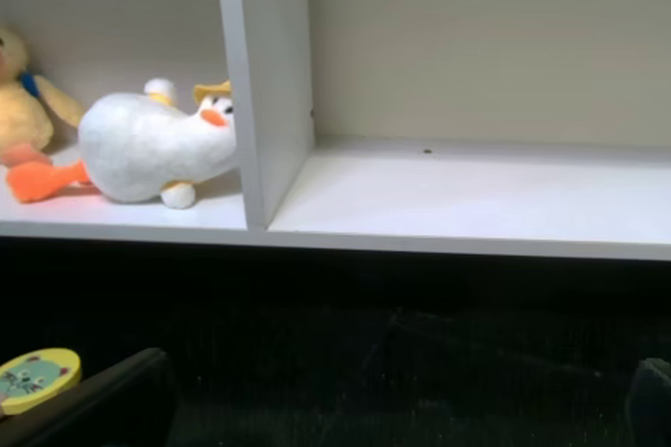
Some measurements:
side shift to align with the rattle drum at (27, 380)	Left 23.3 cm.
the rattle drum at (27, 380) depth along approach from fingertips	13.1 cm.
